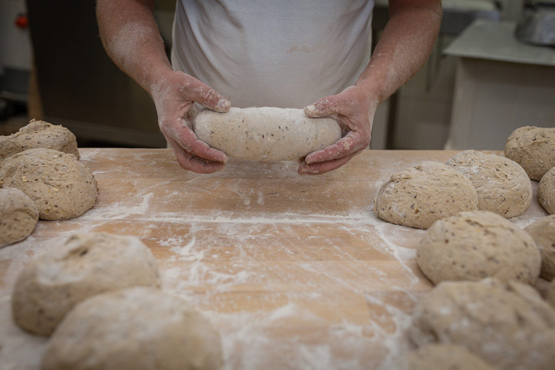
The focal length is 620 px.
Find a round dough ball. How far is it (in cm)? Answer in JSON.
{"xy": [78, 277], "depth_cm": 68.4}
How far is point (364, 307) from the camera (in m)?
0.727
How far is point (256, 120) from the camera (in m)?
0.867
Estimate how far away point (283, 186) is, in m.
1.010
